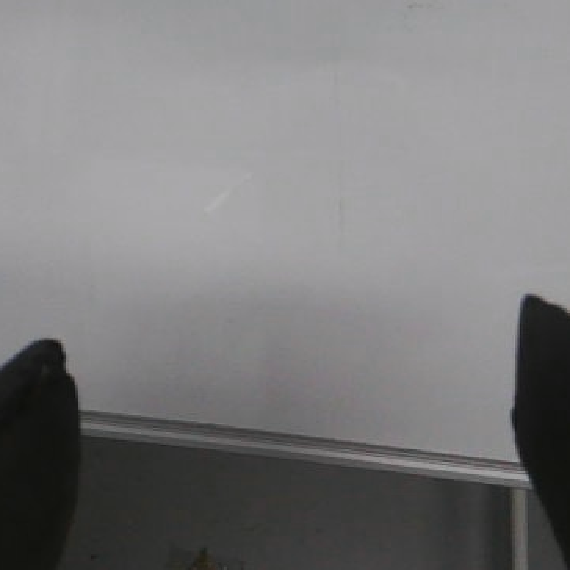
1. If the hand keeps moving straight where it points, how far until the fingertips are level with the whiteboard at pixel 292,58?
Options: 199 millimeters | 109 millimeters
199 millimeters
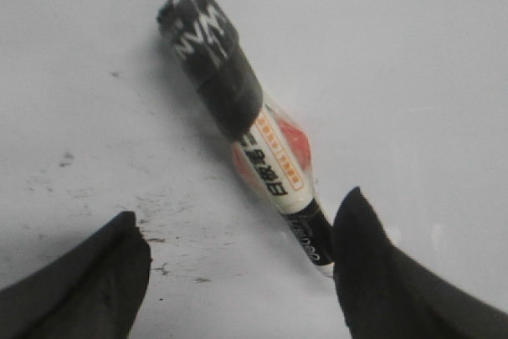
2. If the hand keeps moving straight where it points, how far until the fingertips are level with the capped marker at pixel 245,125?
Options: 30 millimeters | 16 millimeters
30 millimeters
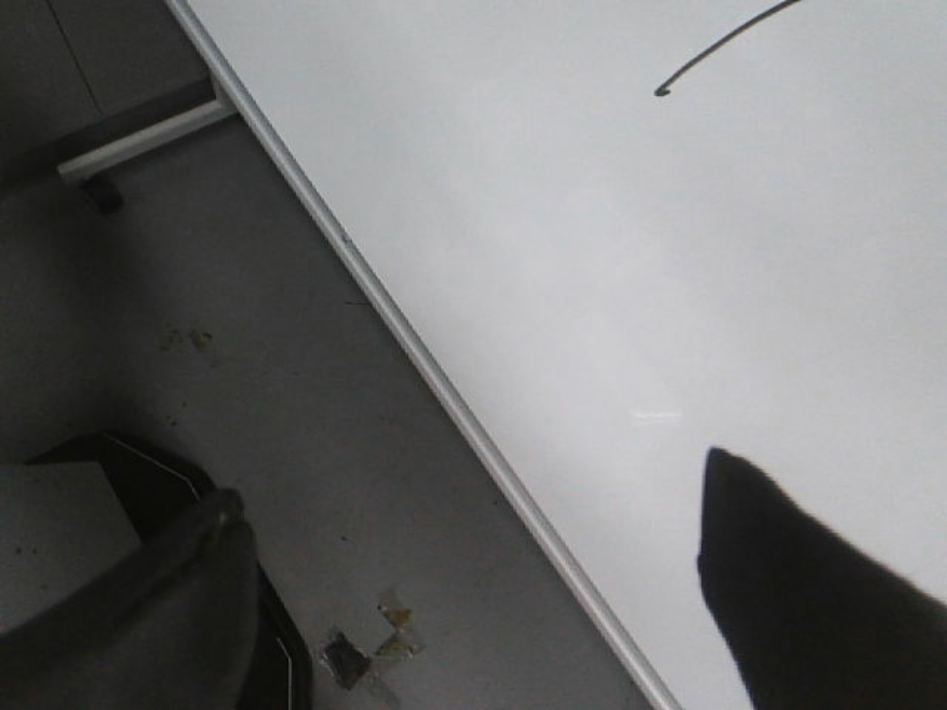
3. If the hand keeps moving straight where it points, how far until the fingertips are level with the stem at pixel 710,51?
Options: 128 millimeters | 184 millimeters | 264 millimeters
264 millimeters
